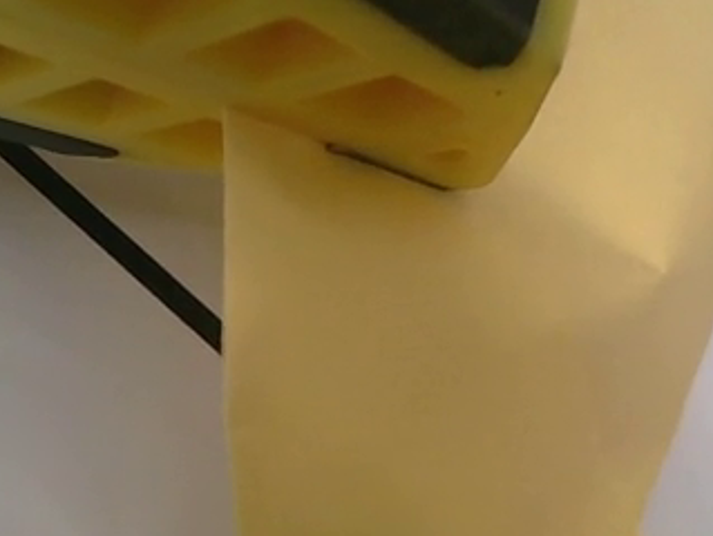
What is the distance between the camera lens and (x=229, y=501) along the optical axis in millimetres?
105

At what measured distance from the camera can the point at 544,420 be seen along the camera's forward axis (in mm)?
113

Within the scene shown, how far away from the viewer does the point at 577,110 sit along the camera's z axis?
0.445 feet

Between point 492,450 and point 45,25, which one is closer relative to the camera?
point 45,25

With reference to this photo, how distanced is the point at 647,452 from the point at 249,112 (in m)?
0.084

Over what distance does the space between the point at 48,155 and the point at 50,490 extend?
4.8cm

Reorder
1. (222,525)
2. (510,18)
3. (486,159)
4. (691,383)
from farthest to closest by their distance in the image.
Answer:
(691,383), (222,525), (486,159), (510,18)

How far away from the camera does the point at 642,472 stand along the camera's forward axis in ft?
0.411

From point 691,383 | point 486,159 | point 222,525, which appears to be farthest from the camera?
point 691,383

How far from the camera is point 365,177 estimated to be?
0.091 m

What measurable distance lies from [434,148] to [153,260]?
54mm

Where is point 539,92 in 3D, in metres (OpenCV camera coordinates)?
(0.013, -0.012, 0.065)

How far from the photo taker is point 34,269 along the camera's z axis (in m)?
0.113

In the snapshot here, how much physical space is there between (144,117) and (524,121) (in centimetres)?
3.1

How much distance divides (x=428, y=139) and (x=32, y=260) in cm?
6.2

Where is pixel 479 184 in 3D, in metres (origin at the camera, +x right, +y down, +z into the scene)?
(0.012, -0.008, 0.091)

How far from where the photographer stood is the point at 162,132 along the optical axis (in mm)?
81

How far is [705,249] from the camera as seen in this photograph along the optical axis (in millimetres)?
147

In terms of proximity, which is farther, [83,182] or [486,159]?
[83,182]

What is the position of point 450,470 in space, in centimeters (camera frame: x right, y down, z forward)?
(1.1, 2.3, 10.1)

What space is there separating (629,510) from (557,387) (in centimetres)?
2.3

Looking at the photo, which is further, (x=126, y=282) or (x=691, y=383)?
(x=691, y=383)

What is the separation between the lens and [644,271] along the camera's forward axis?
0.430ft
